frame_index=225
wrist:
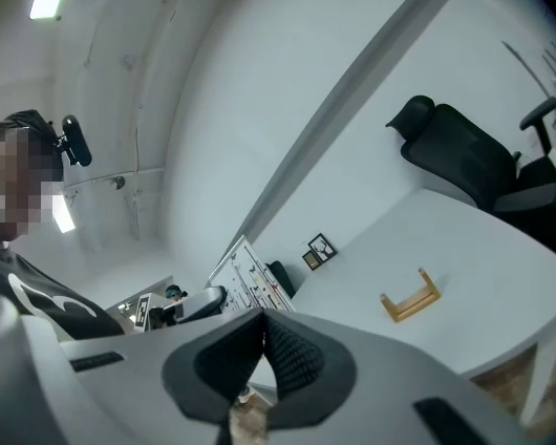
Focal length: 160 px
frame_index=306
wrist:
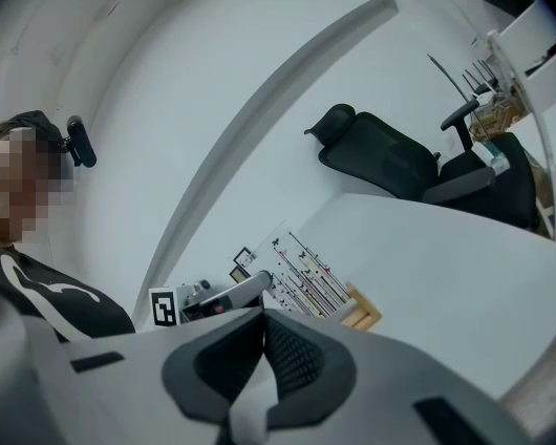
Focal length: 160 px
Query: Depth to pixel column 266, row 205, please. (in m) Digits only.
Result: 1.03
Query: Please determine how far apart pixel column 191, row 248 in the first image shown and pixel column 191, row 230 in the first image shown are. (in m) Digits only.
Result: 0.34
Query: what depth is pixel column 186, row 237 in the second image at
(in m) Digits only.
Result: 1.18
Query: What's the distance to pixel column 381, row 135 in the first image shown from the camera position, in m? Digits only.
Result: 0.81
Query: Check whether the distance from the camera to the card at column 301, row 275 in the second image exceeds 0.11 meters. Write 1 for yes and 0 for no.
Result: 1
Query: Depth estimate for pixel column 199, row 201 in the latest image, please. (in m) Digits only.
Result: 1.09
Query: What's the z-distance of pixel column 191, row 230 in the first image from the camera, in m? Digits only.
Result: 2.02
